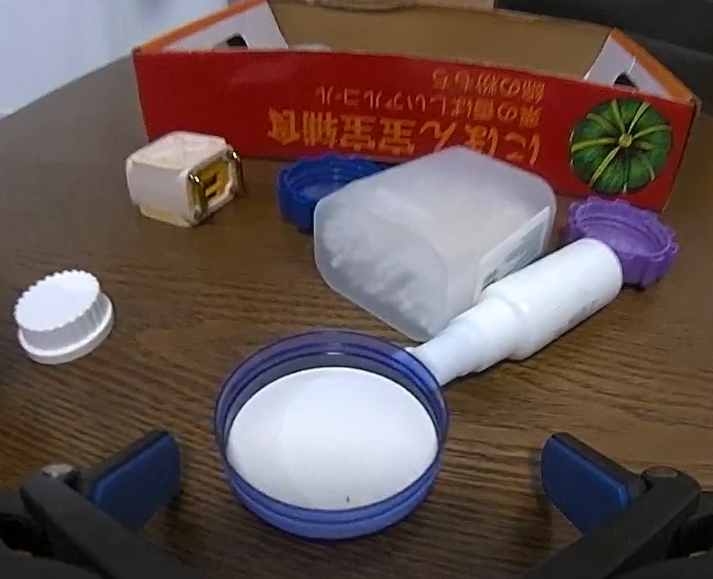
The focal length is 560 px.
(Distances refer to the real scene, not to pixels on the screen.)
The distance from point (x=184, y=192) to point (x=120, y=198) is 69 mm.
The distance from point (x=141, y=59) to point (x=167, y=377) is 214 mm.
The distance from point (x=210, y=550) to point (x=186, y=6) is 801 mm.
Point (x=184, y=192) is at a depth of 254 mm.
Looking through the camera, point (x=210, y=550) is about 137 mm away.
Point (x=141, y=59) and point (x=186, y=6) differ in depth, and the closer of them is point (x=141, y=59).
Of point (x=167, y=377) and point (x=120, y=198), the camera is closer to point (x=167, y=377).
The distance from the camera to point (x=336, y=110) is 300 mm.
